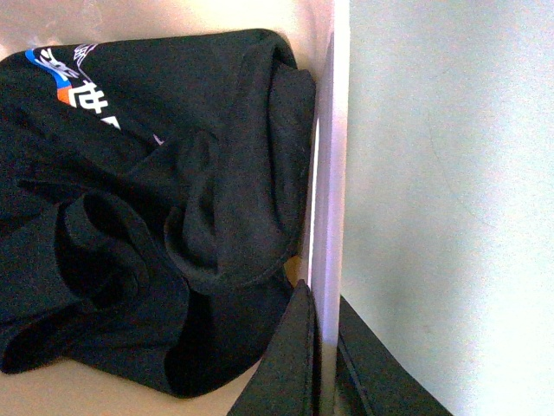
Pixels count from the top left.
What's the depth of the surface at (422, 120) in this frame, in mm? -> around 342 mm
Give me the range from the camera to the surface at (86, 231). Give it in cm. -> around 22.7 cm
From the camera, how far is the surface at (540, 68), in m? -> around 0.337 m
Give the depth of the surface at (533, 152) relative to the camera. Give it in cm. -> around 33.1 cm
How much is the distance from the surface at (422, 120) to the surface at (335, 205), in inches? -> around 12.3 in
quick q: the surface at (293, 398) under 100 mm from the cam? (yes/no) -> yes
